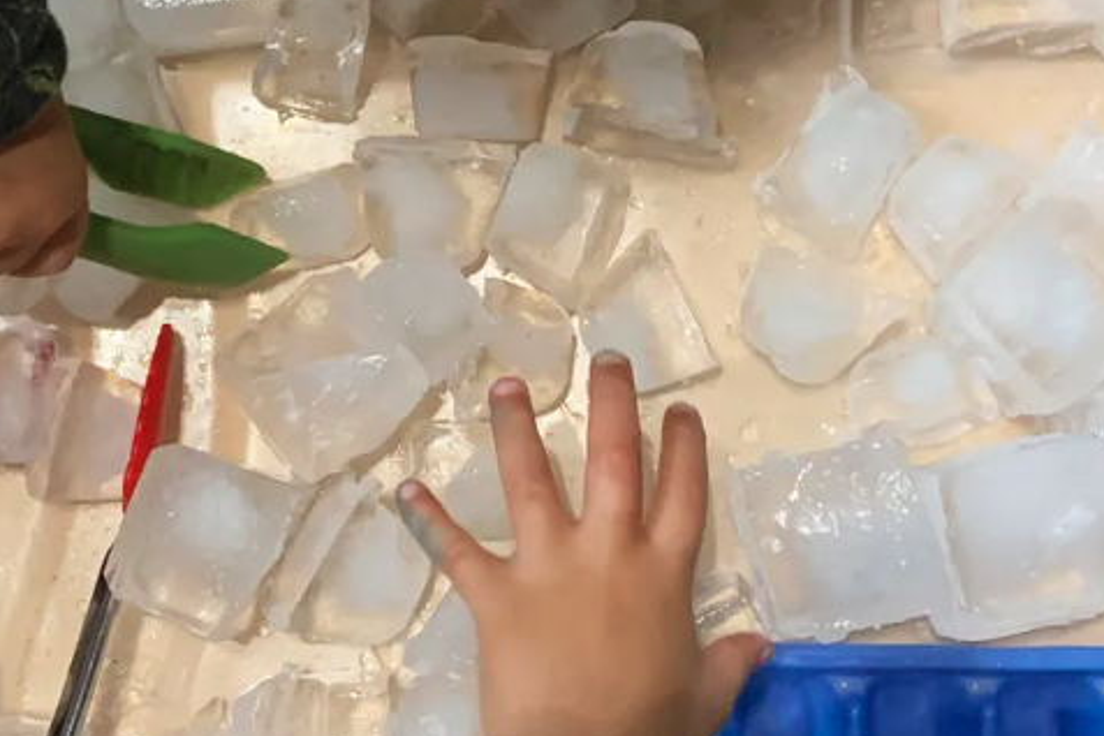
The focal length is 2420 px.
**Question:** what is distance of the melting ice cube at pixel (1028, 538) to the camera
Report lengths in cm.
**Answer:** about 66.0 centimeters

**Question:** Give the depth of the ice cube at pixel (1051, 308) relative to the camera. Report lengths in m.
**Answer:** about 0.670 meters

